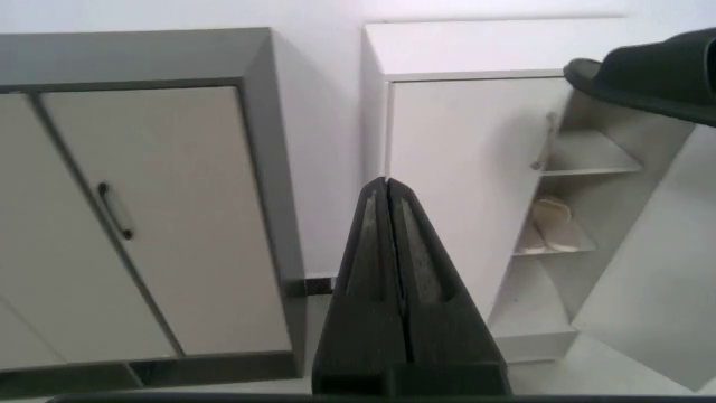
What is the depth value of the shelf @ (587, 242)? 78.4 cm
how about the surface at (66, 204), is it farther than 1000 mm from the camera Nope
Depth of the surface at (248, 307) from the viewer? 71.9 cm
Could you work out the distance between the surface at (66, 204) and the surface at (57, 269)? 15.5 cm
